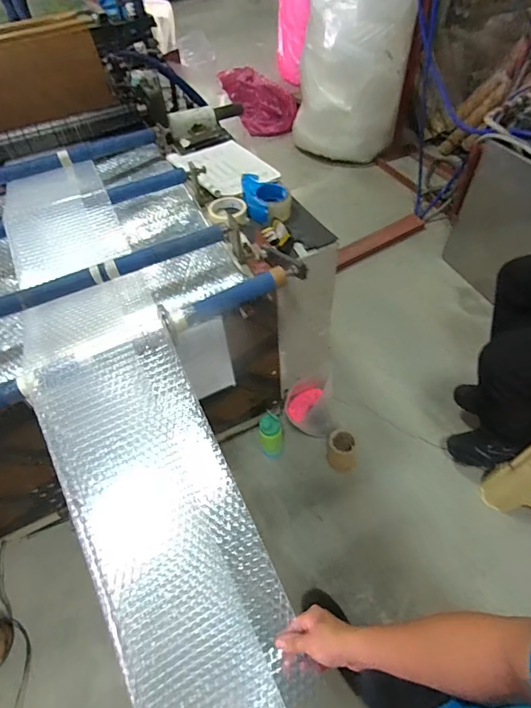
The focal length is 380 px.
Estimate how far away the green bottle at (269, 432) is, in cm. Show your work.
Endpoints: (267, 411), (275, 457)
Physical span ≈ 16.0 cm
Span in the image = √((275 − 267)² + (457 − 411)²) = 47 px
Depth = focal length × physical span ÷ span in the image = 380 × 16.0 ÷ 47 = 129.4 cm
